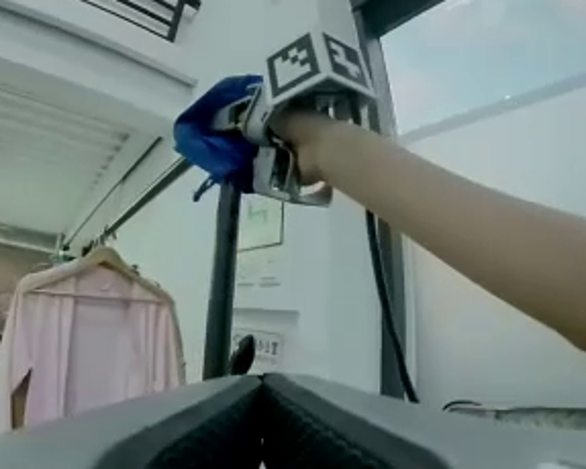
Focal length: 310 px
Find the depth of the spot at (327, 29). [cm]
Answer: The spot at (327, 29) sits about 98 centimeters away.
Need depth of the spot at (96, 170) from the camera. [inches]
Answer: 109 inches.
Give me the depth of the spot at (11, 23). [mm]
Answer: It's roughly 1000 millimeters from the lens.
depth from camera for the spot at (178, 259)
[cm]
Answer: Close to 133 centimeters.
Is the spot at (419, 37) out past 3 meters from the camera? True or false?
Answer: False.
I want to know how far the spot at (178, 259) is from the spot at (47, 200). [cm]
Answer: Close to 339 centimeters.
